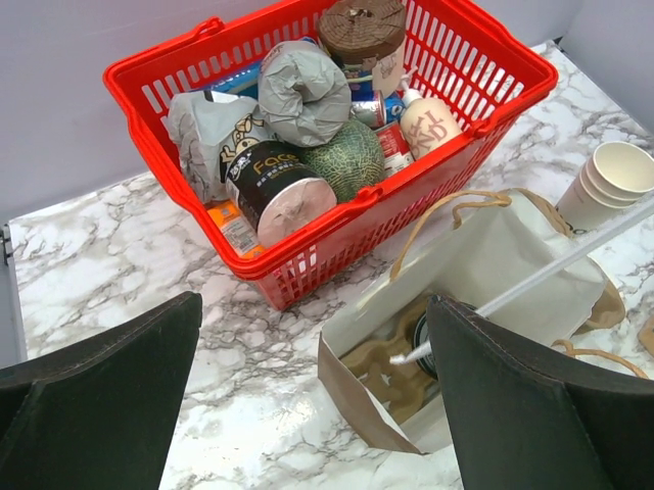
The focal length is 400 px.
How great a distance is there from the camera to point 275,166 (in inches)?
17.51

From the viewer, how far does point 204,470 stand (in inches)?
19.15

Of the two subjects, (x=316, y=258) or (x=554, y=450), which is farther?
(x=316, y=258)

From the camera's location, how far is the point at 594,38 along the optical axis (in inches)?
32.75

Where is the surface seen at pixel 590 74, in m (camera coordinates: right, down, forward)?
(0.570, -0.385, 0.865)

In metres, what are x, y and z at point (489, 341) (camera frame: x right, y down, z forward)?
(0.038, 0.022, 0.095)

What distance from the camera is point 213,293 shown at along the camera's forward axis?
0.590m

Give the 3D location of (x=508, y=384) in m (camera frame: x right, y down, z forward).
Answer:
(0.037, 0.028, 0.082)

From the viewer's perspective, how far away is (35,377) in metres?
0.072

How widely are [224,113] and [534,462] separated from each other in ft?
1.592

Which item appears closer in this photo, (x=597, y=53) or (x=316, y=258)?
(x=316, y=258)

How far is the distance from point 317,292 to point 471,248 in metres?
0.240

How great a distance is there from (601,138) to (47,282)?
38.60 inches

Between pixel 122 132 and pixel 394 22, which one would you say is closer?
pixel 394 22

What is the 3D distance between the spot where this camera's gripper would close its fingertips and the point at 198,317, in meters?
0.043

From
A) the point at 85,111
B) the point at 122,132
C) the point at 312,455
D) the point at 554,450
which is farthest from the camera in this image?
the point at 122,132

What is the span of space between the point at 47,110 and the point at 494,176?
2.265ft

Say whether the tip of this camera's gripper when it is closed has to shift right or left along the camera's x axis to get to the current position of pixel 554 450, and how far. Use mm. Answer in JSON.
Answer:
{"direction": "right", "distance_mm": 44}

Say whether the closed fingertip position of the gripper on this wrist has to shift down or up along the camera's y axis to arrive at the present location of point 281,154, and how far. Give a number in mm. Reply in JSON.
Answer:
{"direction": "up", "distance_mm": 129}

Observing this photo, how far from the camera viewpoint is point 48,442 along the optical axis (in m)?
0.069

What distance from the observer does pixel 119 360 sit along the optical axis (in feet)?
0.300

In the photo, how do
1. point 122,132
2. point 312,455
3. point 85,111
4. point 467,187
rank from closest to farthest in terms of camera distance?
point 312,455 < point 85,111 < point 122,132 < point 467,187

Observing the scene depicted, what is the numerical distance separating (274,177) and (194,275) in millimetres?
249

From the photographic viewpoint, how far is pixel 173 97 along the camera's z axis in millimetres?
489

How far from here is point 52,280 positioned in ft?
1.942

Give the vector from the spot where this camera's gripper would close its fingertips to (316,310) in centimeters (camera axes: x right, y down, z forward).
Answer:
(-1.3, 7.0, 43.3)

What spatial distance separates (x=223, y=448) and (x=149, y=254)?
1.000 feet
